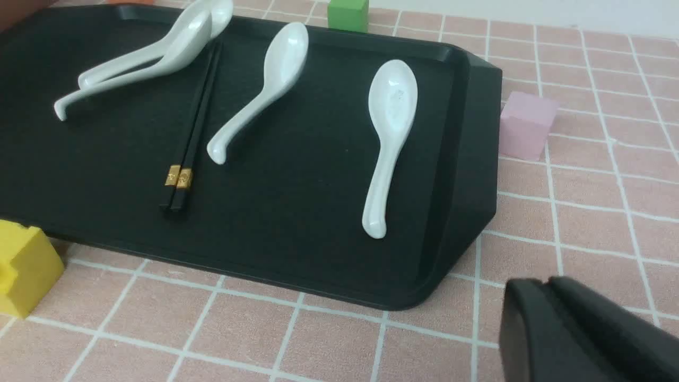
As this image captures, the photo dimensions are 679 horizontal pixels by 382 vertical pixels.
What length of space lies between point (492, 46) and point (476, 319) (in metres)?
0.343

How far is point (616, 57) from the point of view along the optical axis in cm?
48.9

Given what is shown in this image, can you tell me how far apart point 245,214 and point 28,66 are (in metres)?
0.298

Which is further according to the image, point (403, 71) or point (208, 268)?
point (403, 71)

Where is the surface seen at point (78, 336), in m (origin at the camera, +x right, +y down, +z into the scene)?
(-0.143, 0.072, 0.256)

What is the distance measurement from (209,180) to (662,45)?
483 millimetres

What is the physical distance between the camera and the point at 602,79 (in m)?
0.460

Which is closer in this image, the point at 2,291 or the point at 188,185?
the point at 2,291

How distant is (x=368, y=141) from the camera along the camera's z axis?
365 mm

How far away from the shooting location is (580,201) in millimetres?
333

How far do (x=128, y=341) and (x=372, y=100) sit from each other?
0.236m

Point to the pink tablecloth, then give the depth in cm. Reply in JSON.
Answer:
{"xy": [583, 175], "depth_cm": 35.5}

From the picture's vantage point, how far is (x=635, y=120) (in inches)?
16.17

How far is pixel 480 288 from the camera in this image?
10.80 inches

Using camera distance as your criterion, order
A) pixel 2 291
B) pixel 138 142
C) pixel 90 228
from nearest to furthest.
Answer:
pixel 2 291, pixel 90 228, pixel 138 142

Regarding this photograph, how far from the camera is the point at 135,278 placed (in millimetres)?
280

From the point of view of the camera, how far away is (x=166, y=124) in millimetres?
384

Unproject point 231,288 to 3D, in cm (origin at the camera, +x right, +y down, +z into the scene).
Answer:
(-6.7, 5.1, 27.5)
